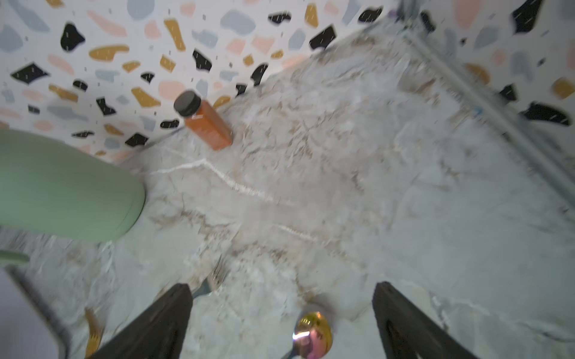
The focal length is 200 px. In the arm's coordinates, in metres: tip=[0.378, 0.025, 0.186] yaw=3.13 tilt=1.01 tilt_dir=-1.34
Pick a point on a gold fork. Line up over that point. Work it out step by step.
Gold fork: at (210, 284)
Where the gripper would land: (335, 296)
Error right in the image ≈ -0.174 m
Error up in the image ≈ 0.011 m
Image right, in the arm's axes = (cos(yaw), sin(yaw)) = (cos(3.13), sin(3.13)) = (-1.000, 0.012)
Image up, in the arm's axes = (-sin(yaw), cos(yaw)) = (-0.012, -1.000)
Move = error right * image right + error up * image up = -0.174 * (-1.000, 0.012) + 0.011 * (-0.012, -1.000) = (0.174, -0.013) m
Target = tip + move = (0.378, 0.025) + (0.174, -0.013) = (0.552, 0.012) m
Length of the move = sqrt(0.174^2 + (-0.013)^2) = 0.174 m
Lined up already (within 0.02 m)? 0.174 >= 0.02, so no
